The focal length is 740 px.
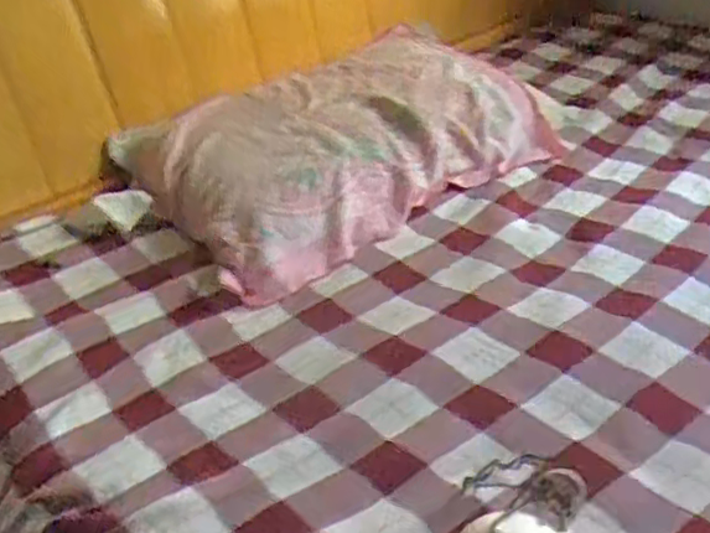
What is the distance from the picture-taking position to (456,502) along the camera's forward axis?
61.2 cm

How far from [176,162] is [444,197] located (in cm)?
36.2

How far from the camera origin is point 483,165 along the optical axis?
1060 mm

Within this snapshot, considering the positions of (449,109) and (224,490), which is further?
(449,109)

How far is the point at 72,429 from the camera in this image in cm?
72.7

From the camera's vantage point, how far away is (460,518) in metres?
0.599

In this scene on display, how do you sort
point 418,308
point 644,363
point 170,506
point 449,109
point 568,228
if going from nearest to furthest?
point 170,506
point 644,363
point 418,308
point 568,228
point 449,109

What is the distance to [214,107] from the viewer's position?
1.024 meters

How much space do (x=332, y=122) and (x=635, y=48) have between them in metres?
0.690

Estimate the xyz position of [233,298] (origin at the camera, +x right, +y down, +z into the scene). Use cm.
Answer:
(-14.1, 3.7, 85.9)

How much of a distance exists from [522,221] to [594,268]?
0.133 m

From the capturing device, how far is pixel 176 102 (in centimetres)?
117.4

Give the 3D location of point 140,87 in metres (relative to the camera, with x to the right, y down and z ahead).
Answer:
(-0.340, -0.284, 1.171)

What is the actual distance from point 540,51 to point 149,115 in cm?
68.9

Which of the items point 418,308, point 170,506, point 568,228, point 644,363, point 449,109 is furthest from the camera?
point 449,109

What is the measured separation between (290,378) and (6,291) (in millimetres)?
392

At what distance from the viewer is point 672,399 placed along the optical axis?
2.217 ft

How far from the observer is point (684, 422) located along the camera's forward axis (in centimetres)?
65.6

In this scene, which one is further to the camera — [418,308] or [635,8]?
[635,8]

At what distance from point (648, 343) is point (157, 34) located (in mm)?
811

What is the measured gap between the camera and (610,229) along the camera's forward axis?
922 mm

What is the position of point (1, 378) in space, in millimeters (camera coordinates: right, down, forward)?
(-378, 120, 791)
